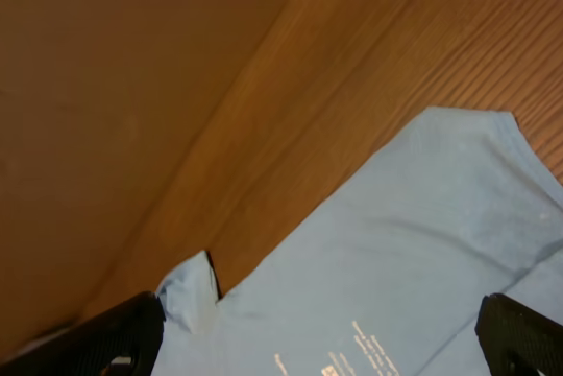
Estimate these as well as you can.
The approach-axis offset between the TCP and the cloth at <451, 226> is 21.3 centimetres.
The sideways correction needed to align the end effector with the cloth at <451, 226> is 12.7 centimetres to the right.
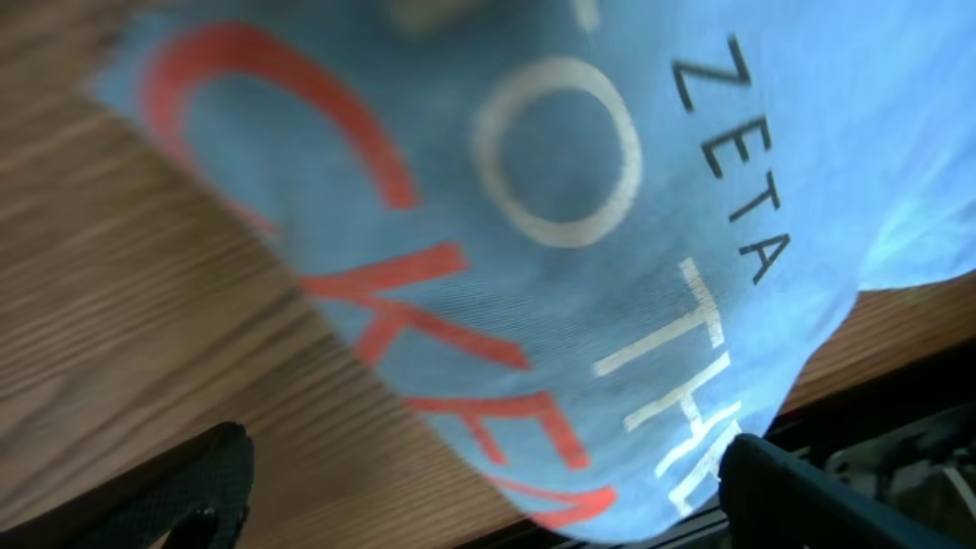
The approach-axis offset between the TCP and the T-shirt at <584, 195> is 3.1 centimetres.
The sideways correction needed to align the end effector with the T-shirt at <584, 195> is 2.1 centimetres to the right.
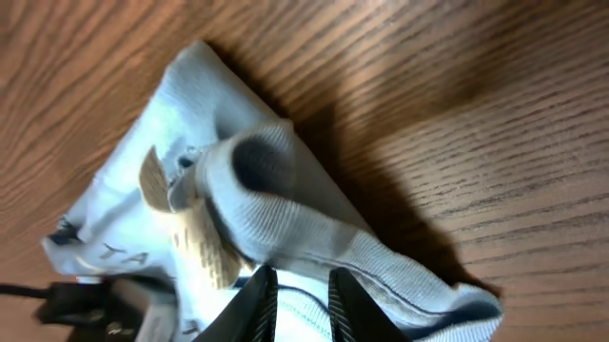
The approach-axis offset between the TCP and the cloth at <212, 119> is 3.8 centimetres.
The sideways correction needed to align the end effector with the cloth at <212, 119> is 3.3 centimetres to the left.
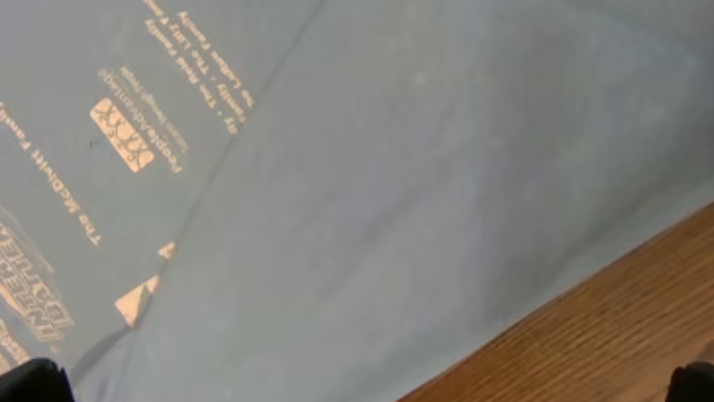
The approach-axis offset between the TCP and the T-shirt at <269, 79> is 20.6 centimetres.
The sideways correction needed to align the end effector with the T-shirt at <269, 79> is 4.5 centimetres to the left.
